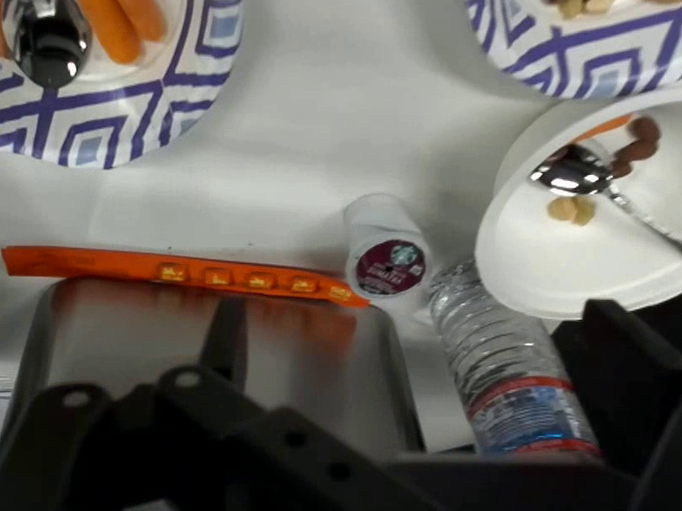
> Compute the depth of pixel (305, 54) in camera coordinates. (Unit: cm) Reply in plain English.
The camera is 28.7 cm from pixel (305, 54).
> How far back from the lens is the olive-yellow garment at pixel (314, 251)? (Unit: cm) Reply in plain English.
The camera can't see the olive-yellow garment from here.
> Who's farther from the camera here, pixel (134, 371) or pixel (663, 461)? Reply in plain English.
Pixel (134, 371) is further.
